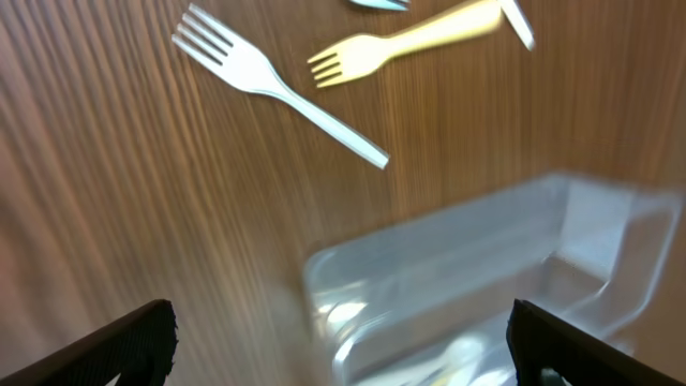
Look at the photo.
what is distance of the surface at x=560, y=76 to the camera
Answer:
The camera is 32 cm from the surface at x=560, y=76.
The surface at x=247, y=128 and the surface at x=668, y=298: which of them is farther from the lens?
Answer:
The surface at x=668, y=298 lies farther out.
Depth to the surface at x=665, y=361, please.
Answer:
The camera is 51 cm from the surface at x=665, y=361.
